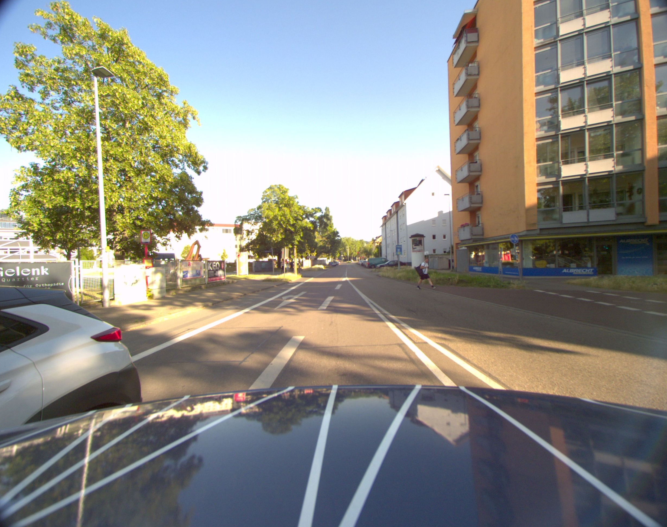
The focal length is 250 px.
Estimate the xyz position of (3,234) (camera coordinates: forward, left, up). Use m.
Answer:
(63.54, 84.30, 7.34)

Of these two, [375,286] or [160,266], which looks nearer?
[160,266]

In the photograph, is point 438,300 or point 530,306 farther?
point 438,300

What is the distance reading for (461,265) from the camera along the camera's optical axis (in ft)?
84.3

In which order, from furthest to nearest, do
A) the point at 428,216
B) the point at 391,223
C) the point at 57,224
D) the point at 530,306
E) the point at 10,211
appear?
the point at 391,223 → the point at 428,216 → the point at 57,224 → the point at 10,211 → the point at 530,306

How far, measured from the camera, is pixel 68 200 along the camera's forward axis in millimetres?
10769

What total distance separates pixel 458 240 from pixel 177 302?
25460mm

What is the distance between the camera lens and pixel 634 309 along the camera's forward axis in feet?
25.5

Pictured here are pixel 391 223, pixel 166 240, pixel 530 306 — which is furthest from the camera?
pixel 391 223

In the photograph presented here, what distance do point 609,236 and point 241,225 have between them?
42919 mm

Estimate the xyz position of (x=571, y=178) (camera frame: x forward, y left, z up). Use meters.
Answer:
(14.26, -13.91, 4.95)

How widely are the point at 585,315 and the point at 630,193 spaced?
12.9 metres

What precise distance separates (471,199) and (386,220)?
4631 centimetres

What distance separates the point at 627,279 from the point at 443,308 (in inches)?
426

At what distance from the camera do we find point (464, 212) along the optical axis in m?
24.3

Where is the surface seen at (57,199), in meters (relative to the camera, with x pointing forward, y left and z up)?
(10.36, 11.54, 2.68)

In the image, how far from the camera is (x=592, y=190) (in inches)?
589

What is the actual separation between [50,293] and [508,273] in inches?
926

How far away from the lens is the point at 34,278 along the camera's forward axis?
24.7ft

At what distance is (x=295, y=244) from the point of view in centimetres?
2664

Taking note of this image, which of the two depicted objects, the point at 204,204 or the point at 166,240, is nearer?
the point at 204,204

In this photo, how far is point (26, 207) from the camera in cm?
1171

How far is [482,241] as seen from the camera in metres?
21.1
